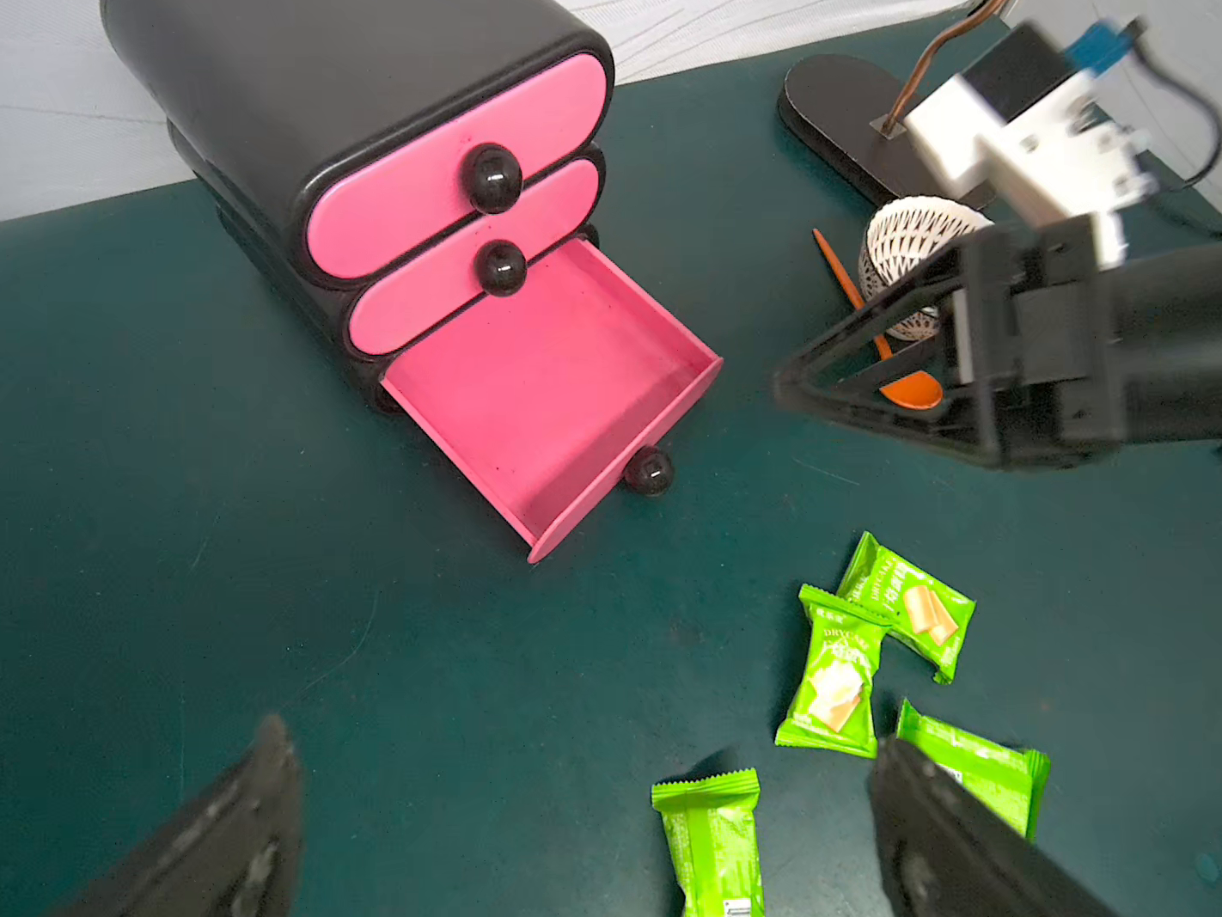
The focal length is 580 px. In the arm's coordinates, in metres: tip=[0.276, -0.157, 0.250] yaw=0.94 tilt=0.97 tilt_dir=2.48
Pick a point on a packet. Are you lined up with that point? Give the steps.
Packet: at (703, 809)
Where the gripper would land if lowered straight down: (569, 778)
Offset right in the picture ≈ 0.065 m
Offset up in the picture ≈ -0.013 m
Picture right, in the arm's axes = (cos(yaw), sin(yaw)) = (cos(0.94), sin(0.94)) = (0.590, 0.808)
Picture up, in the arm's axes = (-sin(yaw), cos(yaw)) = (-0.808, 0.590)
Move = offset right × picture right + offset up × picture up = 0.065 × (0.590, 0.808) + (-0.013) × (-0.808, 0.590) = (0.049, 0.045) m
Target = tip + move = (0.276, -0.157) + (0.049, 0.045) = (0.325, -0.112) m
Distance to move = √(0.049² + 0.045²) = 0.067 m
Lined up (within 0.02 m)? 0.067 ≥ 0.02, so no
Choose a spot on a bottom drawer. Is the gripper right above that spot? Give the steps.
Bottom drawer: at (559, 375)
Where the gripper would land if lowered straight down: (569, 778)
Offset right in the picture ≈ -0.011 m
Offset up in the picture ≈ 0.225 m
Picture right, in the arm's axes = (cos(yaw), sin(yaw)) = (cos(0.94), sin(0.94)) = (0.590, 0.808)
Picture up, in the arm's axes = (-sin(yaw), cos(yaw)) = (-0.808, 0.590)
Move = offset right × picture right + offset up × picture up = -0.011 × (0.590, 0.808) + 0.225 × (-0.808, 0.590) = (-0.188, 0.124) m
Target = tip + move = (0.276, -0.157) + (-0.188, 0.124) = (0.088, -0.033) m
Distance to move = √((-0.188)² + 0.124²) = 0.225 m
Lined up (within 0.02 m)? 0.225 ≥ 0.02, so no
